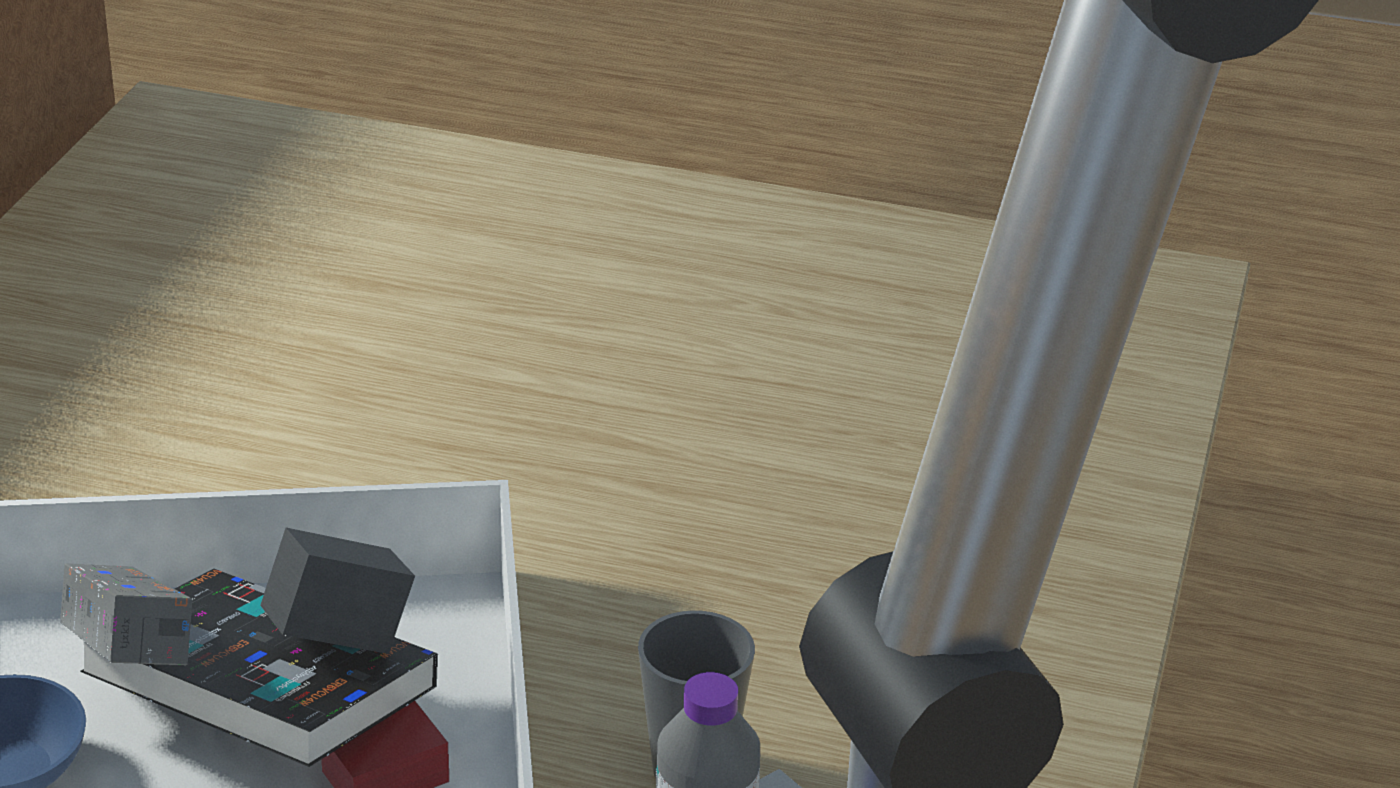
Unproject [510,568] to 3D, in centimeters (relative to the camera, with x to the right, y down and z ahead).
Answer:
(-11.8, 10.9, 165.4)

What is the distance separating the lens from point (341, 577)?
1.581 m

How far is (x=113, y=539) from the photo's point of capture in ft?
5.637

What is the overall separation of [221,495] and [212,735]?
16.7 cm

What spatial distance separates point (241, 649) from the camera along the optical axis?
160.2 cm

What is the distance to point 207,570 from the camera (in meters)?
1.740

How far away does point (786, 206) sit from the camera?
86.12 inches

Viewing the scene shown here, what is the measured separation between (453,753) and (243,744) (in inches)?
5.06

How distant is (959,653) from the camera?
1348 millimetres

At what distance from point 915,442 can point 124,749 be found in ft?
2.015

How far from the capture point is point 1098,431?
1929 millimetres

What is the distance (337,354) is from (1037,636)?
58.5 cm

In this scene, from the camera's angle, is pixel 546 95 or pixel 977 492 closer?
pixel 977 492

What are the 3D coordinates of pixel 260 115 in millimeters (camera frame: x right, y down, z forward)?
(-380, -241, 2293)

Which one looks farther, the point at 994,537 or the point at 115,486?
the point at 115,486

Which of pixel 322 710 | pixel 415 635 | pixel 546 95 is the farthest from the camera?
pixel 546 95

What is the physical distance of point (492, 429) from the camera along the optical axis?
191.0cm
